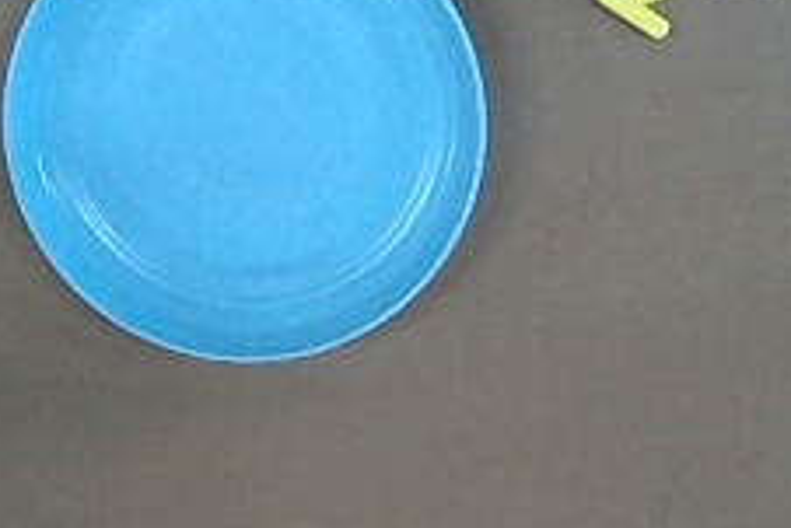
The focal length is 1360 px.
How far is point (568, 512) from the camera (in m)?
0.591
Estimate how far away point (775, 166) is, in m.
0.568
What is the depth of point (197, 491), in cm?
59.8
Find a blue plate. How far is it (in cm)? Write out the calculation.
Position in the image: (243, 85)
Opposite edges: (5, 124), (484, 124)
Size in pixels = 484 - 5 = 479 px
Real size: about 19.6 cm
Depth = focal length * real size / size in pixels = 1360 * 19.6 / 479 = 55.6 cm
